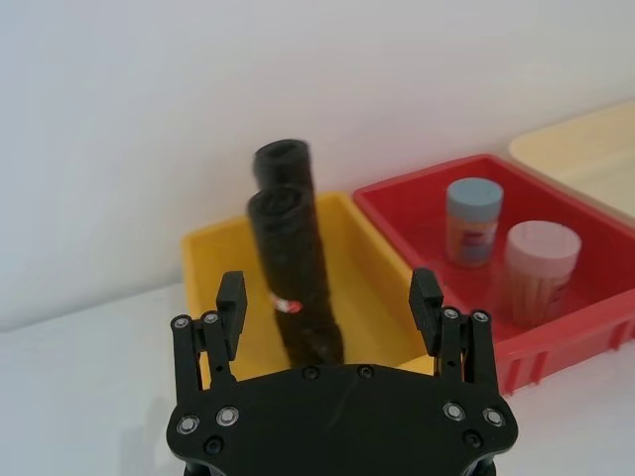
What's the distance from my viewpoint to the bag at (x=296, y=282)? Roughly 0.261 m.
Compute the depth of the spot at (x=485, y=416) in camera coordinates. Roughly 0.103 m.
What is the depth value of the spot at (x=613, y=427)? Roughly 0.271 m.
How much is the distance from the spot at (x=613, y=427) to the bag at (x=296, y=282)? Roughly 0.245 m.
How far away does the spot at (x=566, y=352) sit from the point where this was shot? Roughly 0.288 m.
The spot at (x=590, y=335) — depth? Roughly 0.259 m.
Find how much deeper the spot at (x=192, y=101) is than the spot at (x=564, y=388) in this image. Roughly 0.056 m.
